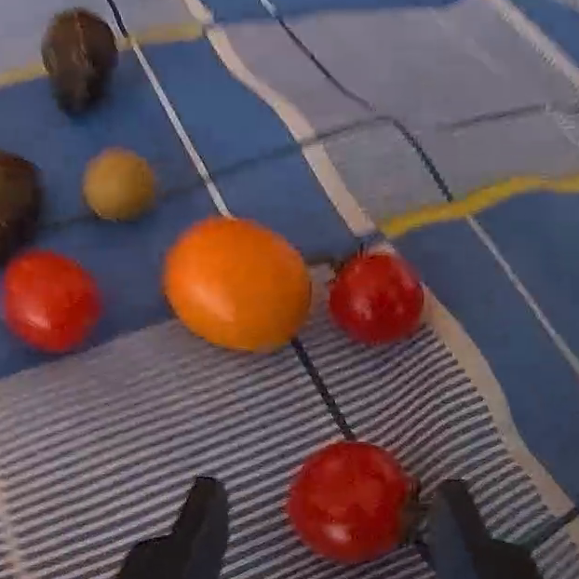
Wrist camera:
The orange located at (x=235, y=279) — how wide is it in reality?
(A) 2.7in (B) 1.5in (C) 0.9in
B
